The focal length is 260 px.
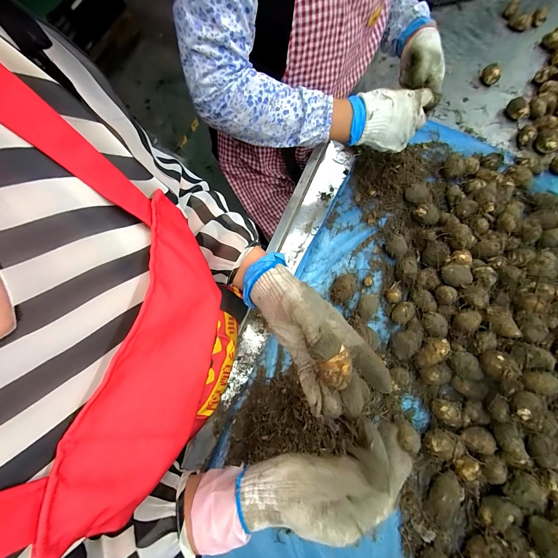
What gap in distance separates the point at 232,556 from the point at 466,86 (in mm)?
1090

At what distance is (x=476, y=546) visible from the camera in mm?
374

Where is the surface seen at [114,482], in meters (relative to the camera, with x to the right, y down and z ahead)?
(-0.110, 0.136, 0.176)

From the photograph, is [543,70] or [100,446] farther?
[543,70]

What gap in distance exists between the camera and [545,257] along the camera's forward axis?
0.507 metres

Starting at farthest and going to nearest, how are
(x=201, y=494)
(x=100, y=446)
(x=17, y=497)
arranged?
(x=201, y=494), (x=100, y=446), (x=17, y=497)

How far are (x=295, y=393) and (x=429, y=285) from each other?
308 millimetres

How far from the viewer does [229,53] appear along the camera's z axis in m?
0.339

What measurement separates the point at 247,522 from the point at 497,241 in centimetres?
57.5

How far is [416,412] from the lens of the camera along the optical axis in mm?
447

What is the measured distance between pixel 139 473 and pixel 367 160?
0.625 meters

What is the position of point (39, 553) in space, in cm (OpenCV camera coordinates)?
(-11.8, 13.6, 13.0)

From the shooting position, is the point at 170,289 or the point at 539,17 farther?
the point at 539,17

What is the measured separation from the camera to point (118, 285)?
185 millimetres

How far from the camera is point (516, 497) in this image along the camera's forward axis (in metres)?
0.365

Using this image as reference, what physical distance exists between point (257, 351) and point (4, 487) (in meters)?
0.350

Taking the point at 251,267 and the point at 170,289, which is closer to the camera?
the point at 170,289

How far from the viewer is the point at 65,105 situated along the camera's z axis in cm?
15.9

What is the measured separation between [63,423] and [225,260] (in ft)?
0.676

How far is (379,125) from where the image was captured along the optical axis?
406 millimetres

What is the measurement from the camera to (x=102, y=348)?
6.91 inches

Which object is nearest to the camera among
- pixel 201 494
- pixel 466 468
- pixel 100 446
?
pixel 100 446

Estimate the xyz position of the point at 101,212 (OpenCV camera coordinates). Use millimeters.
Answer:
(-120, -45, 178)
